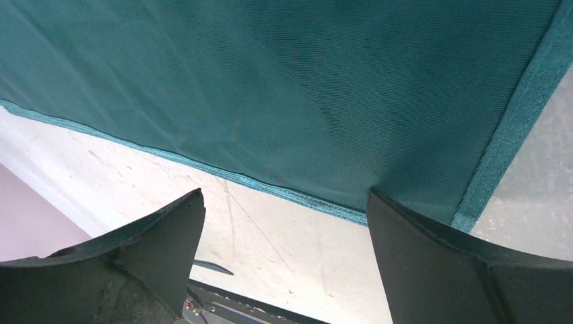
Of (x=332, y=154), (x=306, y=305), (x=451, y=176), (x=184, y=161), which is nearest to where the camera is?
(x=451, y=176)

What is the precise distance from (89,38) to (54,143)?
0.243 m

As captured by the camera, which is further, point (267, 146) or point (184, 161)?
point (184, 161)

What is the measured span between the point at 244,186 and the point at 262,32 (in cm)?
11.5

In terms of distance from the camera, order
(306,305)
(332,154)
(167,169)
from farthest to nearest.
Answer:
1. (306,305)
2. (167,169)
3. (332,154)

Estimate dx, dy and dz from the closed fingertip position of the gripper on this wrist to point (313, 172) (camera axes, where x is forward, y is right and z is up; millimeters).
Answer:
(10, 15, 11)

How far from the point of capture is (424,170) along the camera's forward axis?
0.404 ft

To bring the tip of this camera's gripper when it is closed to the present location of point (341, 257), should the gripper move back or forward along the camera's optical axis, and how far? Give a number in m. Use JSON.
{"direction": "forward", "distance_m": 0.060}

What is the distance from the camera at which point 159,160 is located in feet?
0.790

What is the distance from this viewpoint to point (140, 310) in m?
0.084

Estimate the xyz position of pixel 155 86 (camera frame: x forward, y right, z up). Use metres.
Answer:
(0.172, -0.079, 0.045)

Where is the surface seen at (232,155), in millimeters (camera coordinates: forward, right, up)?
(183, -36, 4)

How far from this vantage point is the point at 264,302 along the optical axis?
38.7cm

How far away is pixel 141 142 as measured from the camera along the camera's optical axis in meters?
0.229

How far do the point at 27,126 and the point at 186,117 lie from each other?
30.6 centimetres

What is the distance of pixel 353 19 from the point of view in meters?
0.097

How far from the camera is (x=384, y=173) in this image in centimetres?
13.6

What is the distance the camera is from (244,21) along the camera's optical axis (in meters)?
0.116

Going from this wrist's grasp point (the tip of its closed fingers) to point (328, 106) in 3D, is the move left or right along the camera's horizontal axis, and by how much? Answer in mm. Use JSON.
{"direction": "right", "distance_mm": 18}

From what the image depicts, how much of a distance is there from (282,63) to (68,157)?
0.359 metres

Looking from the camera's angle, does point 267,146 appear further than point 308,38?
Yes

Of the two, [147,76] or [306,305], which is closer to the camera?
[147,76]

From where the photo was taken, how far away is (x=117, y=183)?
13.19 inches

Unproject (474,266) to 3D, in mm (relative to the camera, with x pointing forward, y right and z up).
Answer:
(65, 42, -24)

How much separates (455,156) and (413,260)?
45mm

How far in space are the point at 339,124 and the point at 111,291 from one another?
3.97 inches

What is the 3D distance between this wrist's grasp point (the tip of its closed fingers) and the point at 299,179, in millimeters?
22
